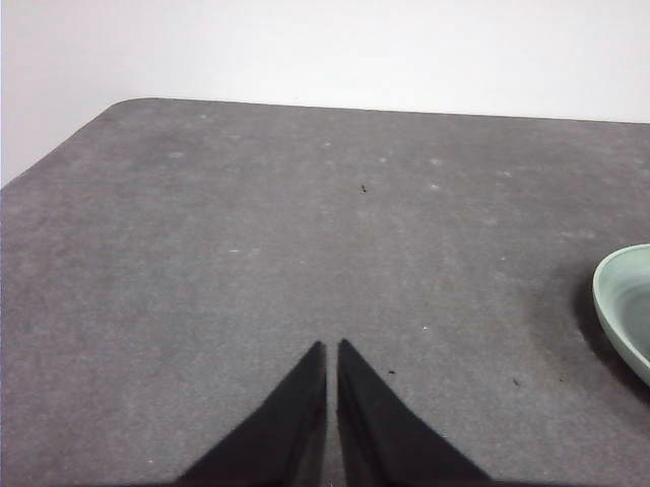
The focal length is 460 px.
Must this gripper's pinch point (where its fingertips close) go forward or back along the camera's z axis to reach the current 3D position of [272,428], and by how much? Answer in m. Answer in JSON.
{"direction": "back", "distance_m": 0.043}

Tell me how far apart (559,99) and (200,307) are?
0.619m

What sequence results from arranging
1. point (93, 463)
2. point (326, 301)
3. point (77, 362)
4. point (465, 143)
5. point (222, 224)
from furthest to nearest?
point (465, 143) → point (222, 224) → point (326, 301) → point (77, 362) → point (93, 463)

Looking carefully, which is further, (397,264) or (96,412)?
(397,264)

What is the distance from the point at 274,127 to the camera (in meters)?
0.608

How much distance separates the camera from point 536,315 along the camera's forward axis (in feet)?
1.062

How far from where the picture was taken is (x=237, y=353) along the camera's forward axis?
277 mm

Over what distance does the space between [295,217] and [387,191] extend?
110 millimetres

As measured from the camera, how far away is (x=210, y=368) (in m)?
0.266

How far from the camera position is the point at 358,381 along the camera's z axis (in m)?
0.097

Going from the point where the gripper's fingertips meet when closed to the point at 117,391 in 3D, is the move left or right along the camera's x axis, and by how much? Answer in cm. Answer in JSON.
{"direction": "left", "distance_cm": 11.7}

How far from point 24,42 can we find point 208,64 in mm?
246

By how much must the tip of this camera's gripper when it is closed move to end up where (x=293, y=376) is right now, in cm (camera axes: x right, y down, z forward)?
(-1.0, -0.1, -2.3)

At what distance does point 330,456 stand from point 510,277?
8.12 inches

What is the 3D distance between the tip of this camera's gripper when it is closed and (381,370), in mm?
158

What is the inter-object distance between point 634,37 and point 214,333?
2.261 feet

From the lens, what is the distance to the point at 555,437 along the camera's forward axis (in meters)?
0.242

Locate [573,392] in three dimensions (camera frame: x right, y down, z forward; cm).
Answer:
(13.9, 8.6, 26.9)

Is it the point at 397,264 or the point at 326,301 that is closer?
the point at 326,301

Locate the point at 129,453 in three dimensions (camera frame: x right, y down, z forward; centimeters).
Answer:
(-9.7, 10.0, 22.1)

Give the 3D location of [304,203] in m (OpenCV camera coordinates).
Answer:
(-0.027, -0.039, 0.438)

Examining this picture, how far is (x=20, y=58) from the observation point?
0.636 metres

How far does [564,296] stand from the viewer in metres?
0.342

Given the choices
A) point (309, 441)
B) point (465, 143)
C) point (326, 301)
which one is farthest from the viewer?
point (465, 143)

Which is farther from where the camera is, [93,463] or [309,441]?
[93,463]

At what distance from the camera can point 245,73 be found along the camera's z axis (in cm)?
65.5

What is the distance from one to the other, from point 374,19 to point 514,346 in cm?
49.2
